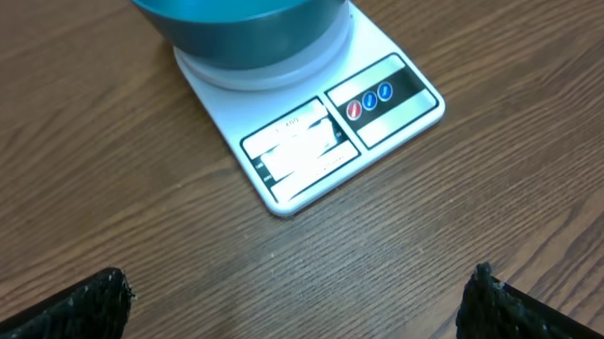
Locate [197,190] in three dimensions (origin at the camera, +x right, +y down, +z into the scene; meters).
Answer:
(-0.077, 0.015, 0.257)

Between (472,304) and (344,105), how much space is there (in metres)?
0.185

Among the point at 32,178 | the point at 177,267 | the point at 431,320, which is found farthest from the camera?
the point at 32,178

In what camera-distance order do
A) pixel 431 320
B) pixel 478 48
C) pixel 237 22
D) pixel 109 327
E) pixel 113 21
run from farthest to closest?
pixel 113 21
pixel 478 48
pixel 431 320
pixel 237 22
pixel 109 327

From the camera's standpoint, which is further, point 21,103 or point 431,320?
point 21,103

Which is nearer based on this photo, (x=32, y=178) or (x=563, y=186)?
(x=563, y=186)

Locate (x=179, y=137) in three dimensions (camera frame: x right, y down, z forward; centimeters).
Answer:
(-9.7, -2.5, 27.7)

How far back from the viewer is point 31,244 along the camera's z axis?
0.248 metres

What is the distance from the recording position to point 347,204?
247 millimetres

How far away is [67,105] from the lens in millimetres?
298

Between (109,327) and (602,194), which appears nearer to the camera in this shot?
(109,327)

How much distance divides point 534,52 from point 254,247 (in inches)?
10.92

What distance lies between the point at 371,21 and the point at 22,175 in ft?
1.043

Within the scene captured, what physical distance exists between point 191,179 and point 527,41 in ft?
0.986

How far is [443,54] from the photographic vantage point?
29.5 cm

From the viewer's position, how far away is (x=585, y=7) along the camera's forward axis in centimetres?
30.7

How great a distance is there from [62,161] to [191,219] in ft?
0.401

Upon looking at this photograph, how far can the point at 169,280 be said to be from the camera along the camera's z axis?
23.2 cm

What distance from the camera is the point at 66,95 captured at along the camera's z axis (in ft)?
0.989

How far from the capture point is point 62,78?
1.017 ft

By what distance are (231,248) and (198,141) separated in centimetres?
9.0

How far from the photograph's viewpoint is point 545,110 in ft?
0.877

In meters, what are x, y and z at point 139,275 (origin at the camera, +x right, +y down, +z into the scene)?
(-0.109, 0.071, 0.234)
